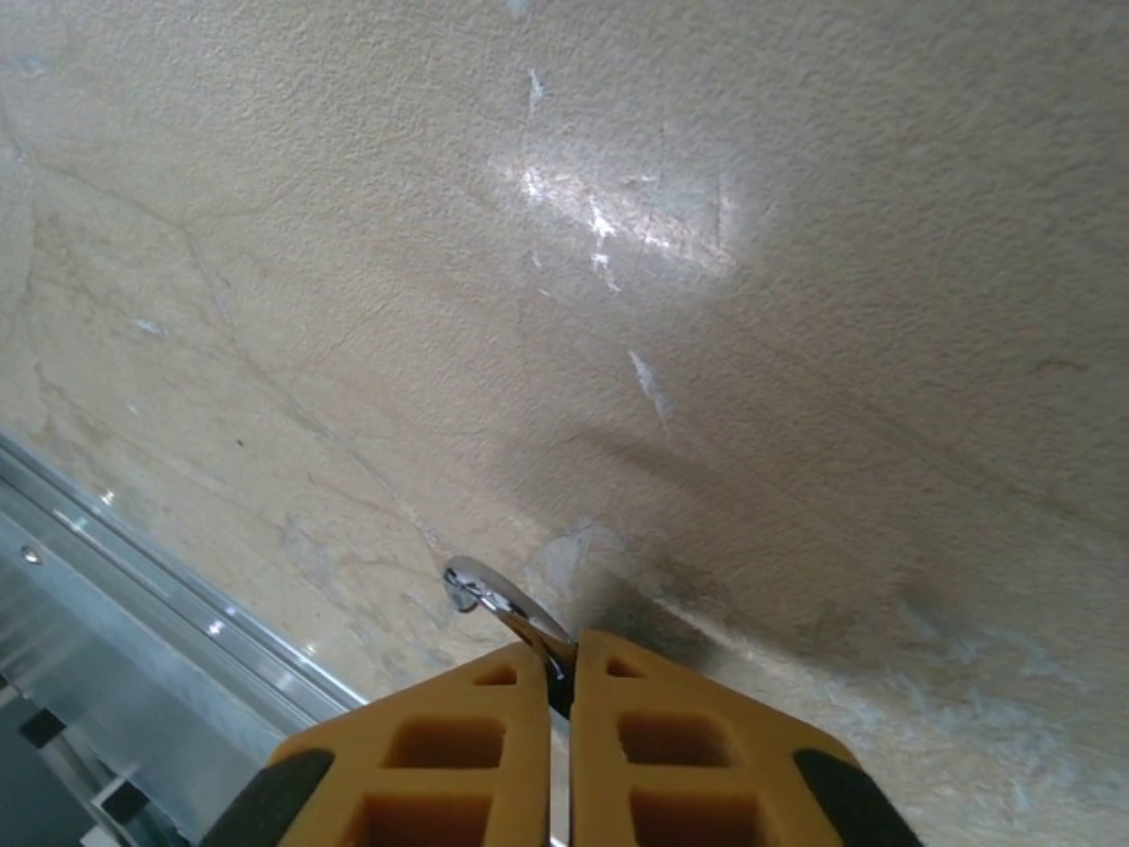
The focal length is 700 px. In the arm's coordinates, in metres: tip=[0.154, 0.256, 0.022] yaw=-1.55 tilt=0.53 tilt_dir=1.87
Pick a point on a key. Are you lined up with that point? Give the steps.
Key: at (491, 592)
Spot straight below the gripper: (617, 591)
Gap right in the image ≈ -0.010 m
Gap up in the image ≈ 0.012 m
Image right, in the arm's axes = (cos(yaw), sin(yaw)) = (cos(-1.55), sin(-1.55)) = (0.021, -1.000)
Image up, in the arm's axes = (-sin(yaw), cos(yaw)) = (1.000, 0.021)
Move = gap right * image right + gap up * image up = -0.010 * (0.021, -1.000) + 0.012 * (1.000, 0.021) = (0.012, 0.010) m
New position = tip + move = (0.154, 0.256) + (0.012, 0.010) = (0.166, 0.266) m
Length of the move = sqrt(0.012^2 + 0.010^2) = 0.016 m
Lined up (within 0.02 m)? 0.016 < 0.02, so yes
